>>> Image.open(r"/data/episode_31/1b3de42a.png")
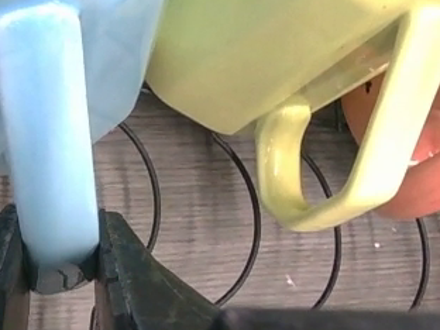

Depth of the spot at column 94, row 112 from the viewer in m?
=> 0.131 m or so.
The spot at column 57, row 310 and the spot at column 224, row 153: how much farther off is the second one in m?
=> 0.046 m, approximately.
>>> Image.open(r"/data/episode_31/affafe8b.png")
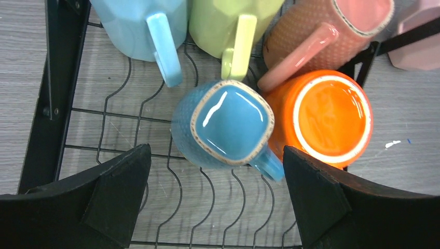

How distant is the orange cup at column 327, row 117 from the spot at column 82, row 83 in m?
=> Somewhere around 0.251 m.
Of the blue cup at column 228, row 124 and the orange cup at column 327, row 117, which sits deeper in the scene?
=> Looks like the orange cup.
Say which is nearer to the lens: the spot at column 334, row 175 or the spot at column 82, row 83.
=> That would be the spot at column 334, row 175.
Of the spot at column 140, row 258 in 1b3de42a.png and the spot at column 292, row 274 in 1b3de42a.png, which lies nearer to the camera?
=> The nearer one is the spot at column 140, row 258 in 1b3de42a.png.
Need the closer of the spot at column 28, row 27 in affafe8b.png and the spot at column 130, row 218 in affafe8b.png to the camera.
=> It's the spot at column 130, row 218 in affafe8b.png.
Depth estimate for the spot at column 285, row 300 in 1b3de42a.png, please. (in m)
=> It's roughly 0.241 m from the lens.
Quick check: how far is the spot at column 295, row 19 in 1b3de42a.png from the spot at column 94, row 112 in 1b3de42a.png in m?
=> Just about 0.056 m.
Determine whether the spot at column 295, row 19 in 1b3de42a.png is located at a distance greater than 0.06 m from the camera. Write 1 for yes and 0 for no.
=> 1
